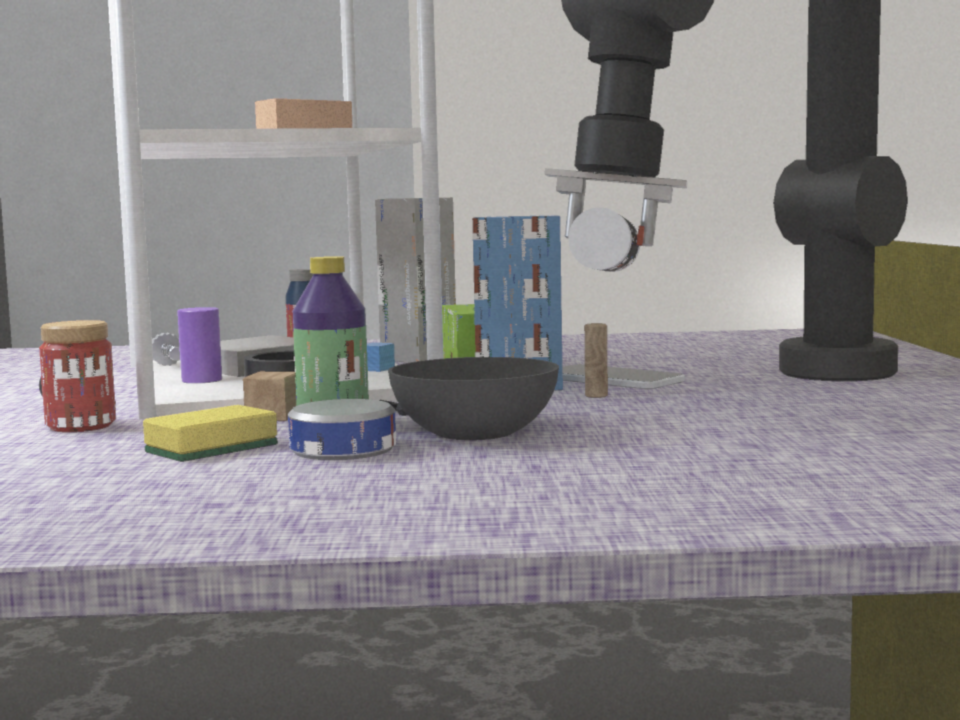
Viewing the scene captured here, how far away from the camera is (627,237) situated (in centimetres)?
101.5

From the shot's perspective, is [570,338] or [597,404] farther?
[570,338]

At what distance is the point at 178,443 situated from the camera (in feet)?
3.095

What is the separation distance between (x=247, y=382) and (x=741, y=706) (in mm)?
1146

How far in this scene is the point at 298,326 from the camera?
105.0 centimetres

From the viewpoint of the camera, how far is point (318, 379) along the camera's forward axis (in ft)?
3.427

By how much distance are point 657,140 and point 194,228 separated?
4.663 meters

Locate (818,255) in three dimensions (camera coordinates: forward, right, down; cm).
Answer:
(128.4, 35.6, -11.0)

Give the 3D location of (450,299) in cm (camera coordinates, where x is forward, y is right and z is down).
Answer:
(151.0, -3.7, -7.5)

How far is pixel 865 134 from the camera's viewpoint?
4.127 ft

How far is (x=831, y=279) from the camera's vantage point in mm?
1278

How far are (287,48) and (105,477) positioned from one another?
5296 millimetres

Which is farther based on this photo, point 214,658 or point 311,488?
point 214,658

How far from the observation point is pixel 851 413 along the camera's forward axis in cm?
108.4

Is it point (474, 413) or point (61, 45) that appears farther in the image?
point (61, 45)

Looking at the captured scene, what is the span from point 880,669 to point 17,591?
53.33 inches

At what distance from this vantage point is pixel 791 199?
1.292m
